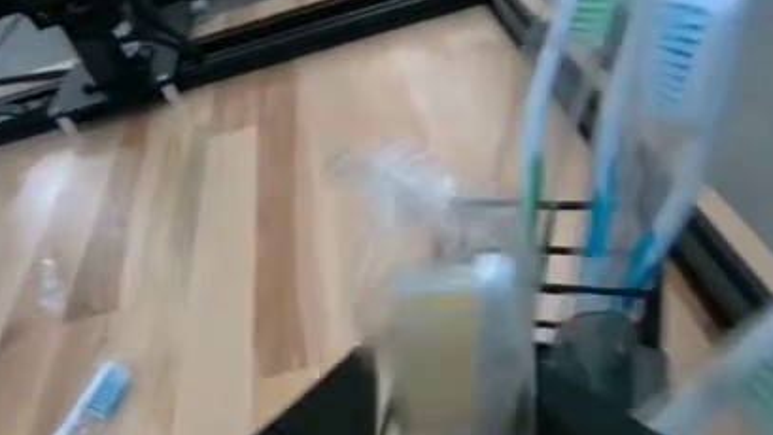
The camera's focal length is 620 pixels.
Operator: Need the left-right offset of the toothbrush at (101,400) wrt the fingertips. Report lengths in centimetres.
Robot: Left: 16.1 centimetres
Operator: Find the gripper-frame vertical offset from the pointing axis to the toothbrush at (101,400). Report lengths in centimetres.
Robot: Down: 12.7 centimetres
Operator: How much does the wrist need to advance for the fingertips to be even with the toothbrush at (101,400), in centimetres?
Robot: 18.7 centimetres
